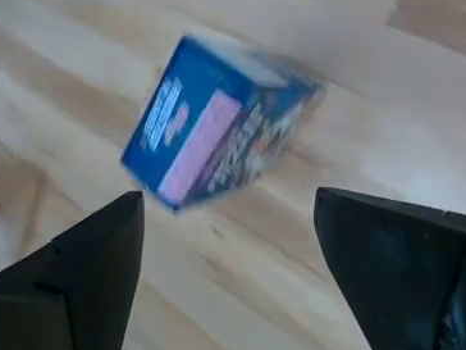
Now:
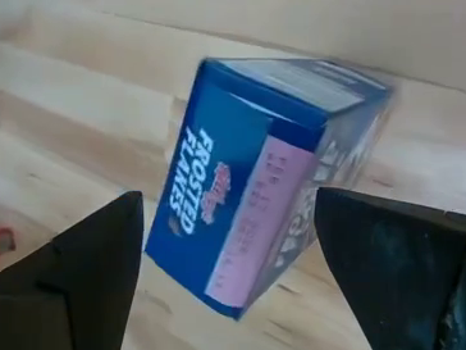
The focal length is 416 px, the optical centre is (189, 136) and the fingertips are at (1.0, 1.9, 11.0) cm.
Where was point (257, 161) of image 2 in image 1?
[210, 108]
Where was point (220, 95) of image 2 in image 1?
[192, 59]
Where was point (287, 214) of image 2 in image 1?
[219, 146]
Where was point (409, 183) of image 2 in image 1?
[325, 164]
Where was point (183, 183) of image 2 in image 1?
[157, 113]
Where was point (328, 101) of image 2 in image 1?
[262, 79]
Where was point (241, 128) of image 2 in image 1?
[201, 81]
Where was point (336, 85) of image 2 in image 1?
[274, 72]
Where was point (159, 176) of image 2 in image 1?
[133, 120]
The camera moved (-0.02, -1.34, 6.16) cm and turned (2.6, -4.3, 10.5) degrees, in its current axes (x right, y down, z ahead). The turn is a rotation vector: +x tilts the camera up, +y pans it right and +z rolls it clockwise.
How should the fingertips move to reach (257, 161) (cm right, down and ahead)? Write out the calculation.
Match in image 1: (210, 108)
Lens distortion: small
Without the rotation = (210, 108) rotated by (-2.6, 4.3, -10.5) degrees = (237, 120)
Parallax in y = 120 - 161 = -41 px
Pixels from centre = 120 - 136 = -16 px
Depth = (focal length × move down - pixels from centre × move ahead) / parallax = (416 × (-1.34) - (-16) × 6.16) / (-41) = (-557.44 - (-98.56)) / (-41) = -458.88 / (-41) = 11.2 cm
Right of the camera = (x - centre x) × depth / focal length = (257 - 189) × 11.2 / 416 = 1.8 cm
Down from the camera = (y - centre y) × depth / focal length = (161 - 136) × 11.2 / 416 = 0.7 cm
From the fingertips = (right, down, depth) - fingertips = (1.8, 0.7, 11.2) - (1.0, 1.9, 11.0) = (0.8, -1.2, 0.2) cm
Between the fingers? maybe
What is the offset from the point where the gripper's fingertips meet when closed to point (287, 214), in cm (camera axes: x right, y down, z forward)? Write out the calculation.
Match in image 1: (219, 146)
Lens distortion: small
Without the rotation = (219, 146) rotated by (-2.6, 4.3, -10.5) degrees = (254, 156)
Parallax in y = 156 - 214 = -58 px
Pixels from centre = 156 - 136 = 20 px
Depth = (focal length × move down - pixels from centre × move ahead) / parallax = (416 × (-1.34) - 20 × 6.16) / (-58) = (-557.44 - 123.2) / (-58) = -680.64 / (-58) = 11.7 cm
Right of the camera = (x - centre x) × depth / focal length = (287 - 189) × 11.7 / 416 = 2.8 cm
Down from the camera = (y - centre y) × depth / focal length = (214 - 136) × 11.7 / 416 = 2.2 cm
From the fingertips = (right, down, depth) - fingertips = (2.8, 2.2, 11.7) - (1.0, 1.9, 11.0) = (1.8, 0.3, 0.7) cm
Between the fingers? maybe
